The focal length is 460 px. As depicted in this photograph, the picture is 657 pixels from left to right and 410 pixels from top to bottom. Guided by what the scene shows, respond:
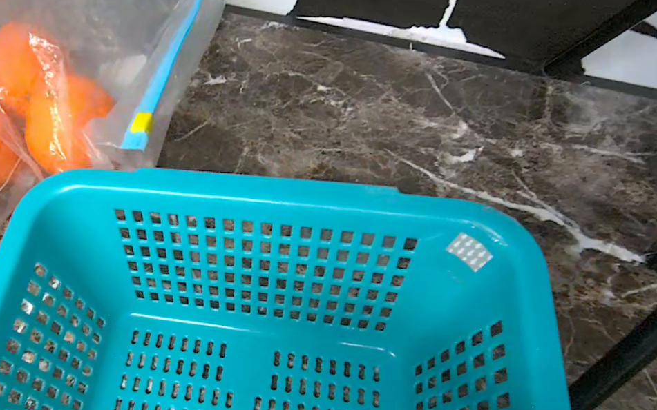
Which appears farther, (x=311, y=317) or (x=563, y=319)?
(x=563, y=319)

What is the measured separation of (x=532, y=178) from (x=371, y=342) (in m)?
0.18

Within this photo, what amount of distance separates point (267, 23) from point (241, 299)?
0.962ft

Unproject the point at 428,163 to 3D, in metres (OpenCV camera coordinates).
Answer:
(0.073, -0.027, 0.412)

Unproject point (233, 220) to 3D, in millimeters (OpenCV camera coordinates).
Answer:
(-53, 8, 255)

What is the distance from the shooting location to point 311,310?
29.7 centimetres

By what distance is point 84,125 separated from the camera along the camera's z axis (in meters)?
0.31

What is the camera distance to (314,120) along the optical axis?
0.42m

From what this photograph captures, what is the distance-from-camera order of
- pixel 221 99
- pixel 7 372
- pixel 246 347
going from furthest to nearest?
pixel 221 99
pixel 246 347
pixel 7 372

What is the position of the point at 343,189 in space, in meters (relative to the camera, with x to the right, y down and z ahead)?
(0.005, -0.006, 0.248)

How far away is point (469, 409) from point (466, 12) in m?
0.36

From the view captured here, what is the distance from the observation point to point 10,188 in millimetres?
325

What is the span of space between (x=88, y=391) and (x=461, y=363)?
0.716ft

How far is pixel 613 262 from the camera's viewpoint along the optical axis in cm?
38.0

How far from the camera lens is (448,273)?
26.5 cm

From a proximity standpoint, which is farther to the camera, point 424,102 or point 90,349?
point 424,102

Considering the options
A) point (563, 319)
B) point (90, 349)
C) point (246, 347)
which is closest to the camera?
point (90, 349)

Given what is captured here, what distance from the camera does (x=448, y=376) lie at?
27.1cm

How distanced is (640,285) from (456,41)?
0.839 ft

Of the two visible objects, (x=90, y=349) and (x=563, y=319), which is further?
(x=563, y=319)

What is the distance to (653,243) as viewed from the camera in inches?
15.43

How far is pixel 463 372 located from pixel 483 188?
0.18 meters

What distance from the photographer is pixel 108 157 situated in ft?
0.91
